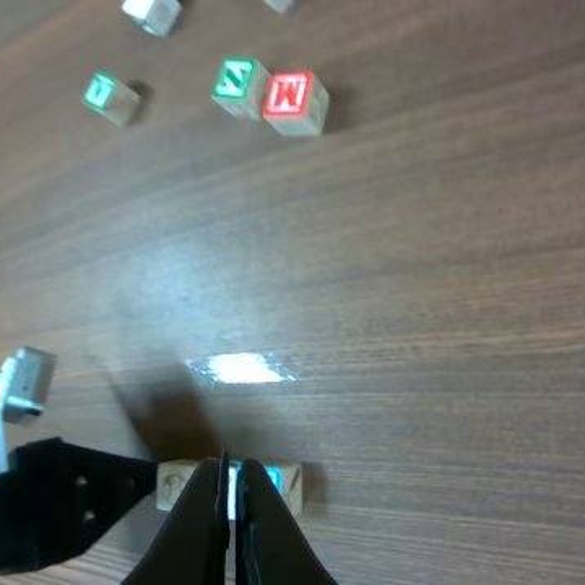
Query: How wide is the pale wooden cube seen at (298, 96), for grasping purposes?
Result: 4.2 cm.
Query: please estimate depth for the small wooden cube seen at (111, 98)
Result: 43.6 cm.
Query: What's the distance to the pale wooden cube seen at (298, 96) from the camera position?
Result: 33.4 cm.
